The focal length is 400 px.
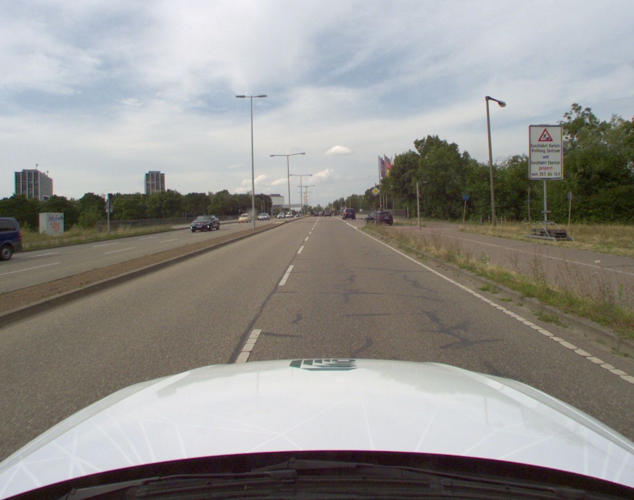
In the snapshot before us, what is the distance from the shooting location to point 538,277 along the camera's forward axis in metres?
7.51

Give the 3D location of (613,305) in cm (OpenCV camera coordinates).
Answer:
(384, 69, 530)

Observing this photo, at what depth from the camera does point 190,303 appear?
7.00 metres

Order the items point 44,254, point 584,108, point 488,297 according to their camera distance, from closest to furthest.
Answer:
point 488,297 → point 44,254 → point 584,108

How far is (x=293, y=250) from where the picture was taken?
602 inches

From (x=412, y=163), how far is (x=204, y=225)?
26.1 meters

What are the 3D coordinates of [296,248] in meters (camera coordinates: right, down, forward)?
(-0.84, -0.12, 16.44)

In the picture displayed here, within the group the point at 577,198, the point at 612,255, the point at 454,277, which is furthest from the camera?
the point at 577,198

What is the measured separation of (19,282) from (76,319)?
18.4ft

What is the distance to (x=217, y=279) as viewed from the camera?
916 centimetres

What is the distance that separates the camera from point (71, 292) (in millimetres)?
7279

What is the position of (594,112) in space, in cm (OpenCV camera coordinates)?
(3197, -1565, 4472)

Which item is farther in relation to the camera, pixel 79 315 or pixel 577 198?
pixel 577 198

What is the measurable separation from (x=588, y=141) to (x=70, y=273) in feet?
131

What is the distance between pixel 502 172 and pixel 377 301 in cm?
3520

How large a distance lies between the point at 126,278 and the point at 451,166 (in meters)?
38.6

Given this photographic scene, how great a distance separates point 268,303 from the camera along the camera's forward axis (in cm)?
681

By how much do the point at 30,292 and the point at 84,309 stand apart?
5.36ft

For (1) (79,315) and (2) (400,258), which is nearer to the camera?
(1) (79,315)

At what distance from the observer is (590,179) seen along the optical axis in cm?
3290

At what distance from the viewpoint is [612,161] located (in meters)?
32.9

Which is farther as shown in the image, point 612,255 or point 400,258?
point 400,258

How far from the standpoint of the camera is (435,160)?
41.7 meters
